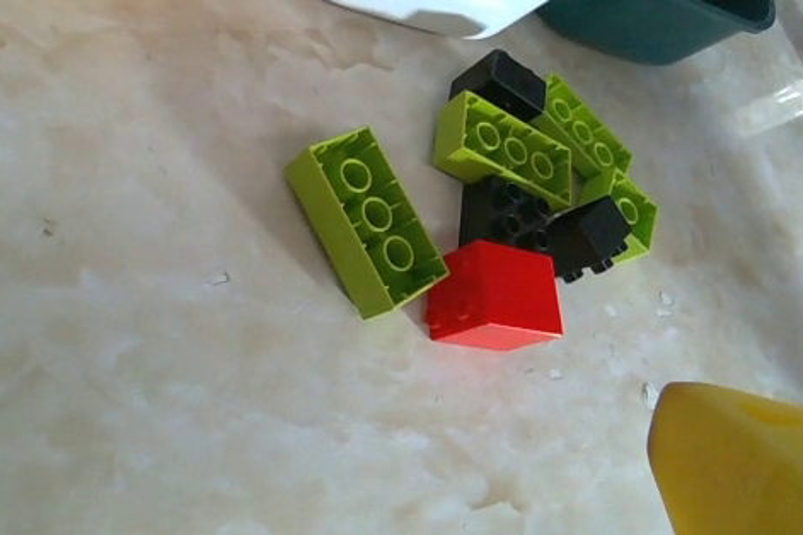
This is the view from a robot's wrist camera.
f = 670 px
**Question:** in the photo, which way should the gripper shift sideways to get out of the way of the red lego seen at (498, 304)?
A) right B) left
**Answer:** B

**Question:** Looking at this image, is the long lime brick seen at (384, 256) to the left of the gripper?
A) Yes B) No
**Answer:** B

